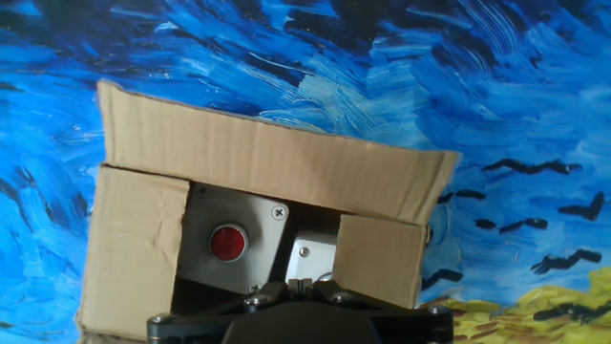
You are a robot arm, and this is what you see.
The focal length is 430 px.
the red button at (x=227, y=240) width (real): 2.6 centimetres
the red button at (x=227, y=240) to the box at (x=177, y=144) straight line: 9.1 centimetres
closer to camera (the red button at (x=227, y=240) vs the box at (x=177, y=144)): The box
